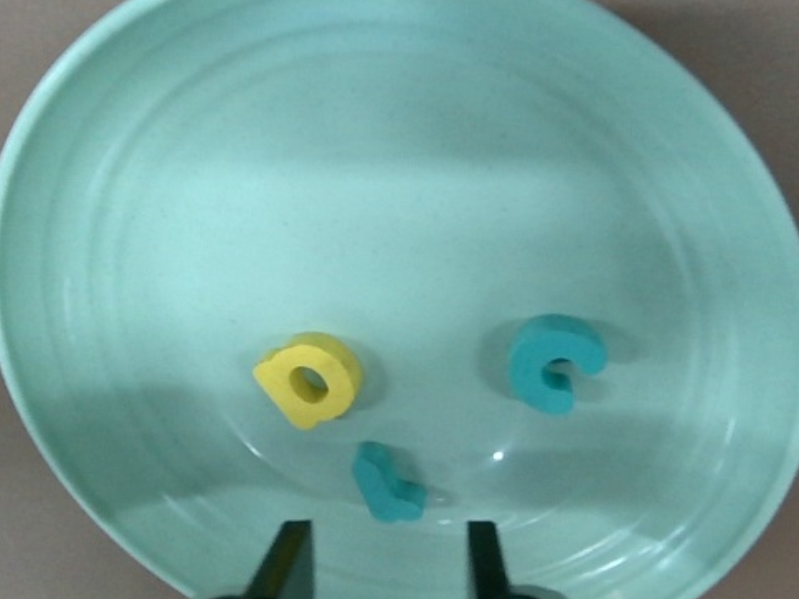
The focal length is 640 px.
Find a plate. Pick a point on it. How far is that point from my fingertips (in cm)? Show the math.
Where the fingertips would meet: at (387, 556), depth ~ 16.4 cm
Plate: at (398, 149), depth ~ 14.4 cm
Forward = object depth - fingertip depth = 14.4 - 16.4 = -2.0 cm
Right of the fingertips ~ 0.4 cm
Down from the fingertips ~ -9.9 cm
Straight-line distance = sqrt(forward**2 + right**2 + down**2) = sqrt((-2.0)**2 + 0.4**2 + (-9.9)**2) = 10.1 cm
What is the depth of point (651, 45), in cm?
11.0
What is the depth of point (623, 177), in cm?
13.5
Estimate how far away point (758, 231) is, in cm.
12.5
